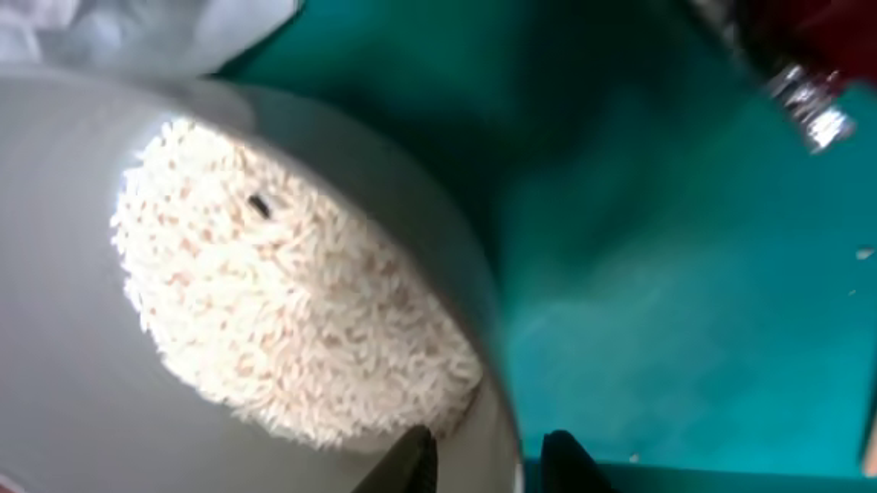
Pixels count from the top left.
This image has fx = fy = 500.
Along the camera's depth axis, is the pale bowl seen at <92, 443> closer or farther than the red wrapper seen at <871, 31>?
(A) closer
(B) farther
B
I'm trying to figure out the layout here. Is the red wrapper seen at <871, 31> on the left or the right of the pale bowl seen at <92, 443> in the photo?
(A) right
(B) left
A
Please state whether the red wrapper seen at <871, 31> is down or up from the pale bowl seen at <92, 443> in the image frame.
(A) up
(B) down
A
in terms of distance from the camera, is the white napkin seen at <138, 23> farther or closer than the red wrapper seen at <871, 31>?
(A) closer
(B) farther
B
